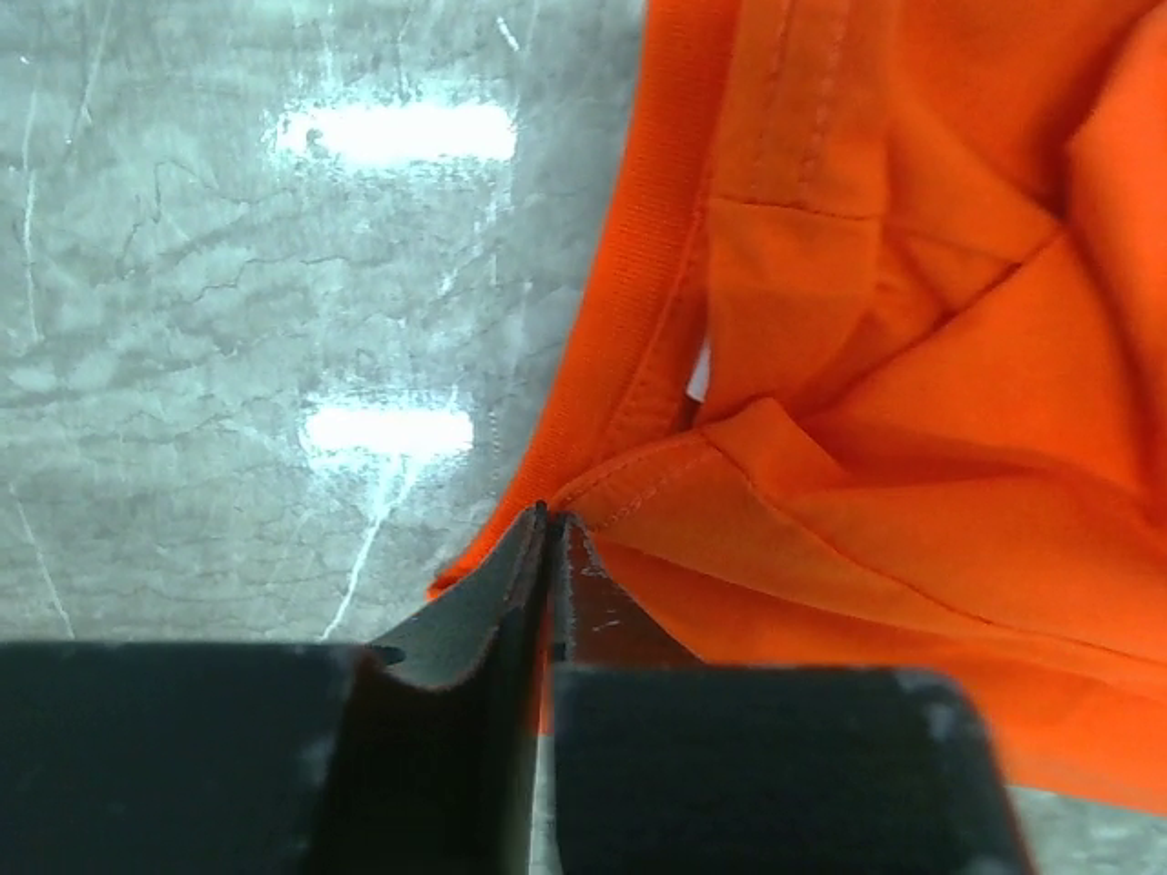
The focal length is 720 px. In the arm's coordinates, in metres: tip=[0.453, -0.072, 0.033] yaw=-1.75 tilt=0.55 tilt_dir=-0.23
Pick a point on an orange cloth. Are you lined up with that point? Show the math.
Orange cloth: pixel (912, 365)
Spot straight below the gripper: (553, 505)
Gap right in the picture ≈ 0.073 m
Gap up in the picture ≈ 0.034 m
Picture right, in the arm's axes = (cos(yaw), sin(yaw)) = (cos(-1.75), sin(-1.75)) = (-0.178, -0.984)
Picture up, in the arm's axes = (-sin(yaw), cos(yaw)) = (0.984, -0.178)
Move = gap right × picture right + gap up × picture up = 0.073 × (-0.178, -0.984) + 0.034 × (0.984, -0.178) = (0.020, -0.078) m
Target = tip + move = (0.453, -0.072) + (0.020, -0.078) = (0.473, -0.150) m
Length of the move = √(0.020² + (-0.078)²) = 0.081 m
Lined up (within 0.02 m)? 0.081 ≥ 0.02, so no
